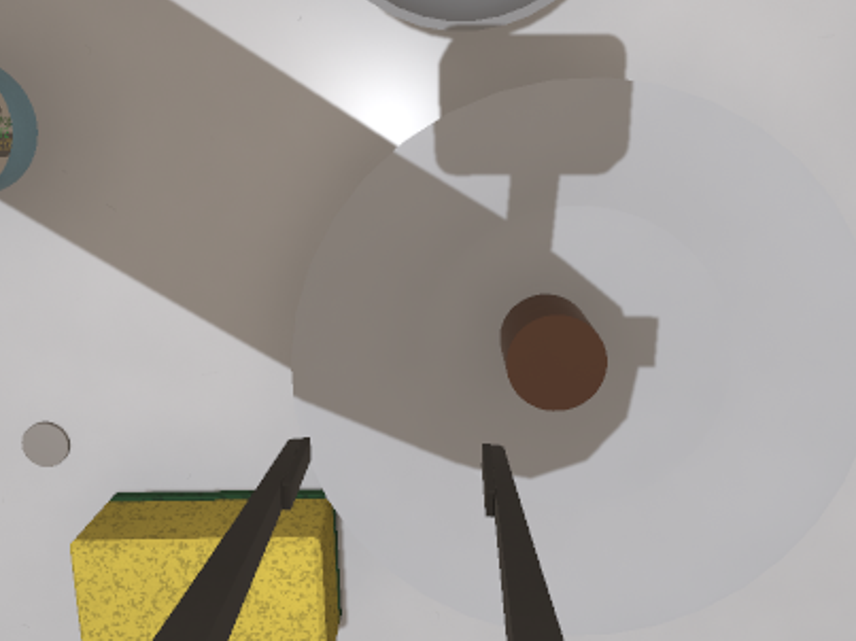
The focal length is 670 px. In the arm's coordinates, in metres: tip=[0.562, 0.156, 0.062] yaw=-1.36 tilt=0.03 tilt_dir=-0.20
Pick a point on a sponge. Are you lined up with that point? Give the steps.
Sponge: pixel (175, 542)
Going straight down, the gripper lands at: (418, 302)
Gap right in the image ≈ -0.084 m
Gap up in the image ≈ -0.083 m
Image right, in the arm's axes = (cos(yaw), sin(yaw)) = (cos(-1.36), sin(-1.36)) = (0.209, -0.978)
Image up, in the arm's axes = (-sin(yaw), cos(yaw)) = (0.978, 0.209)
Move = gap right × image right + gap up × image up = -0.084 × (0.209, -0.978) + (-0.083) × (0.978, 0.209) = (-0.099, 0.065) m
New position = tip + move = (0.562, 0.156) + (-0.099, 0.065) = (0.463, 0.221) m
Distance to move = √((-0.099)² + 0.065²) = 0.118 m
Lined up (within 0.02 m)? 0.118 ≥ 0.02, so no
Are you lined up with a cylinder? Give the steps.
Cylinder: pixel (553, 353)
Going straight down, the gripper lands at: (418, 302)
Gap right in the image ≈ 0.046 m
Gap up in the image ≈ -0.010 m
Image right, in the arm's axes = (cos(yaw), sin(yaw)) = (cos(-1.36), sin(-1.36)) = (0.209, -0.978)
Image up, in the arm's axes = (-sin(yaw), cos(yaw)) = (0.978, 0.209)
Move = gap right × image right + gap up × image up = 0.046 × (0.209, -0.978) + (-0.010) × (0.978, 0.209) = (0.000, -0.047) m
New position = tip + move = (0.562, 0.156) + (0.000, -0.047) = (0.562, 0.109) m
Distance to move = √(0.000² + (-0.047)²) = 0.047 m
Lined up (within 0.02 m)? 0.047 ≥ 0.02, so no
